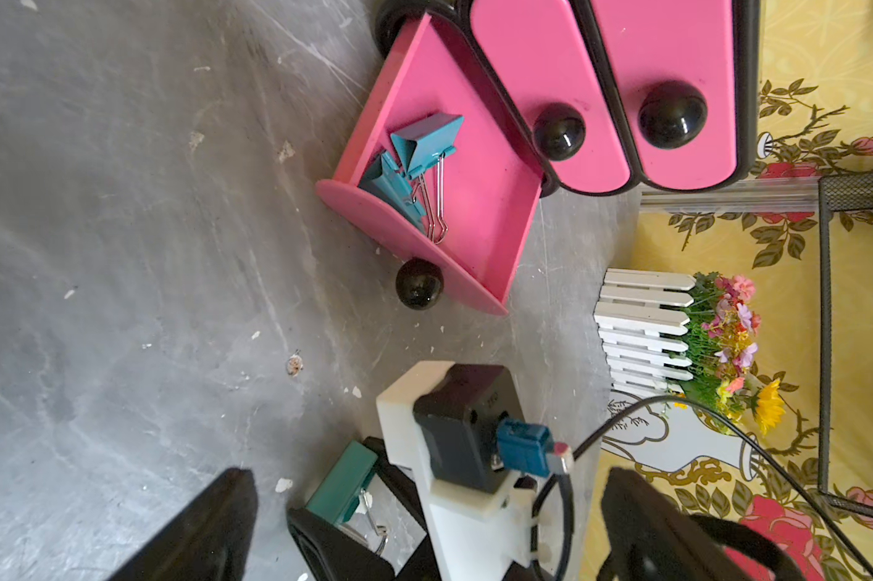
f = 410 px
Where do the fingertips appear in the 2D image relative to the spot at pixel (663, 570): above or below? Above
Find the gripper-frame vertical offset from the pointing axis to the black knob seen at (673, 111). Up 57 millimetres
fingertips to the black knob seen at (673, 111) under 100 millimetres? Nope
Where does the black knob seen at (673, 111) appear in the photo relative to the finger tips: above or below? Above
